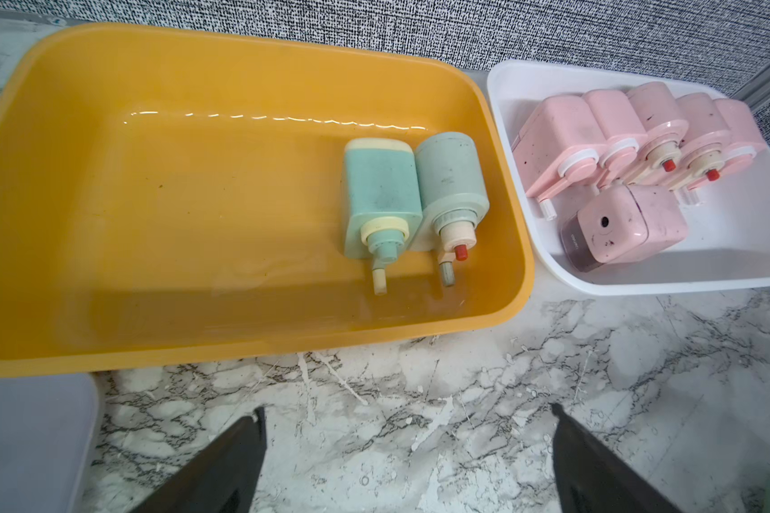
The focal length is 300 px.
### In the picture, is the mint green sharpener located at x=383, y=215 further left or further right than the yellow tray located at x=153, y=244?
right

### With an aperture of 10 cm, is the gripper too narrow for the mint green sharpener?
no

